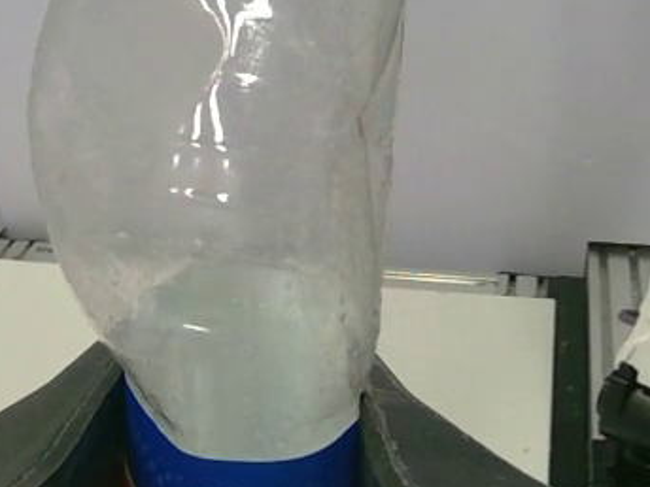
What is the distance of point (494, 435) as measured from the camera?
716 millimetres

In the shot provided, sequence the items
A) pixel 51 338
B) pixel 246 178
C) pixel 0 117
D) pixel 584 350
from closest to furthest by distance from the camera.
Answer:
pixel 246 178
pixel 584 350
pixel 51 338
pixel 0 117

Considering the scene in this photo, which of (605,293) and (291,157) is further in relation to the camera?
(605,293)

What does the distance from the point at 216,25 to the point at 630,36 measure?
72.8 cm

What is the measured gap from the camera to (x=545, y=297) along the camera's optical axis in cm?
85.0

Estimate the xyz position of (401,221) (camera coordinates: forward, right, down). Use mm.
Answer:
(914, 83, -24)

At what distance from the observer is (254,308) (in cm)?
8.8

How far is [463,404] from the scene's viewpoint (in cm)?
74.5

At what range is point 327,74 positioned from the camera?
89 mm

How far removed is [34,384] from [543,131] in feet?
1.870

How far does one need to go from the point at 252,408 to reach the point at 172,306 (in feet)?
0.046

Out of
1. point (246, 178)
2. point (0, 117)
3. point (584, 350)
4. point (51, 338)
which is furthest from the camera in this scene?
point (0, 117)

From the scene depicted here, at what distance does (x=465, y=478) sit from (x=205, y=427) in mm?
28

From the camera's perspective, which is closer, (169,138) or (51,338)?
(169,138)

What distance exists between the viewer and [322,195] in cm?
8.9

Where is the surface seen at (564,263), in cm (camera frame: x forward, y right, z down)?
(89.7, 25.5, 2.2)

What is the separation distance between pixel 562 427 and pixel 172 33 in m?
0.690

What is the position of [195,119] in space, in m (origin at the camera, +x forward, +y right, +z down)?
(0.086, -0.014, -0.013)

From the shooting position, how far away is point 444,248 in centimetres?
92.1

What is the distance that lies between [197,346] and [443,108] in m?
0.758

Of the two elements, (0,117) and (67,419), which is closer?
(67,419)

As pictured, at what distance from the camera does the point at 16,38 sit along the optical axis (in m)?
0.889

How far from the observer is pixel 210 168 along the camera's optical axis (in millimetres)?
86
